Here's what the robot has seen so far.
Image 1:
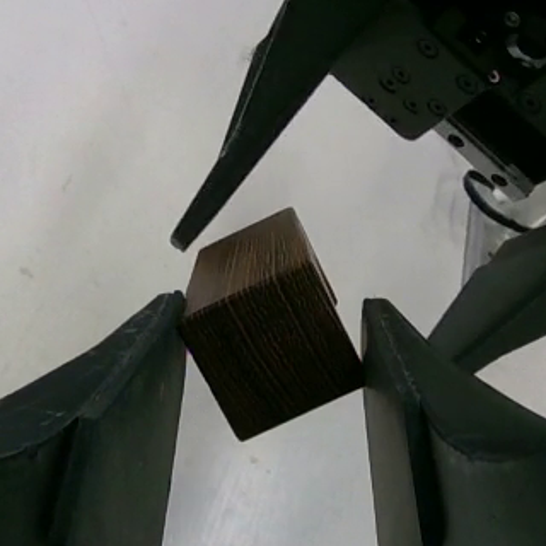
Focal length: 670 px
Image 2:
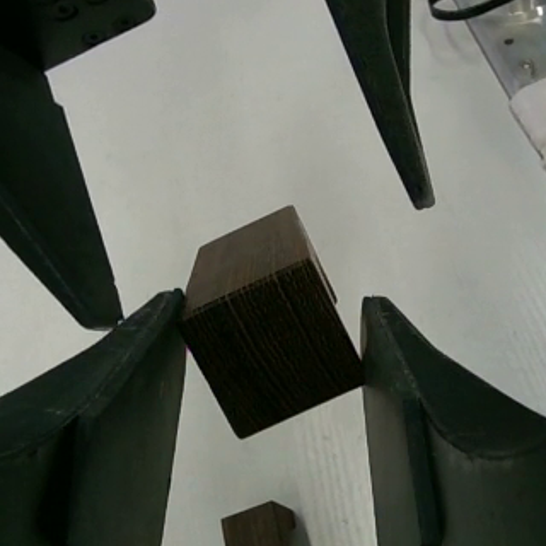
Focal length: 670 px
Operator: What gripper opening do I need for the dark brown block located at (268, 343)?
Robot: It measures about 3.3 centimetres.
